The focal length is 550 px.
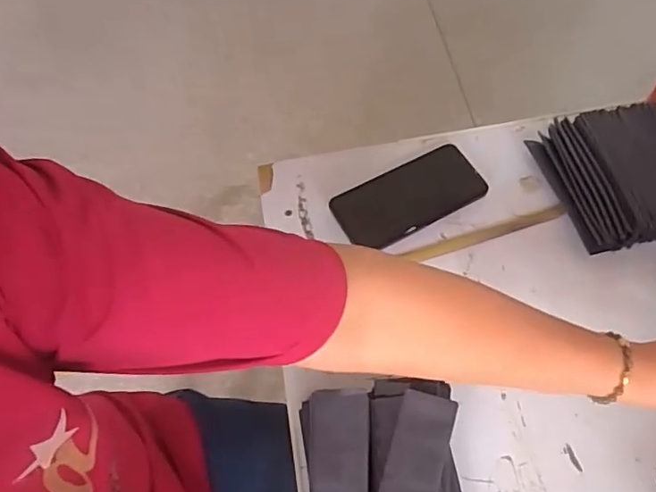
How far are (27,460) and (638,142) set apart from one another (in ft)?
1.977

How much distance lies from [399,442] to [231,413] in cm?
24.5

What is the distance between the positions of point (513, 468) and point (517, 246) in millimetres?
225

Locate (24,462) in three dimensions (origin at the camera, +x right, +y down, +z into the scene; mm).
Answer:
(-129, 94, 245)

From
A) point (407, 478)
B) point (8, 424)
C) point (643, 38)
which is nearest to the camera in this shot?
point (8, 424)

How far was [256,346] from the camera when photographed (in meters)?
0.317

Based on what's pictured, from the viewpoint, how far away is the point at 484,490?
1.532 feet

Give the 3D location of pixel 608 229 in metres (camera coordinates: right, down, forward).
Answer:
(0.285, -0.017, 0.538)

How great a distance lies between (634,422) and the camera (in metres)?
0.474

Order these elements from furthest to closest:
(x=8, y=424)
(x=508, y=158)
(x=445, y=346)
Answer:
(x=508, y=158)
(x=445, y=346)
(x=8, y=424)

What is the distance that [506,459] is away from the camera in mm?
478

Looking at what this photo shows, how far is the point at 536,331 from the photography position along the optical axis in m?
0.366

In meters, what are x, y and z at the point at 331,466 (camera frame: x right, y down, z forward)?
(0.003, 0.182, 0.450)

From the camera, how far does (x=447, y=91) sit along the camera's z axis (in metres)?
2.522

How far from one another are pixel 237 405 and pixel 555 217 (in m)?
0.413

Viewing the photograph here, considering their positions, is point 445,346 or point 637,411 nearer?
point 445,346

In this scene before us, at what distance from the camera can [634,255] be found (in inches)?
21.88

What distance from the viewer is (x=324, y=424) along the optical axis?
46.4 centimetres

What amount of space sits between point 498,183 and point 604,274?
15.3 centimetres

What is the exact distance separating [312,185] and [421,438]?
314 mm

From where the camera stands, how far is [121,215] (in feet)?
0.870

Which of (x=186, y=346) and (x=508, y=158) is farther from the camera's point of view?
(x=508, y=158)

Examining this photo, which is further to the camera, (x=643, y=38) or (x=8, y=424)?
(x=643, y=38)
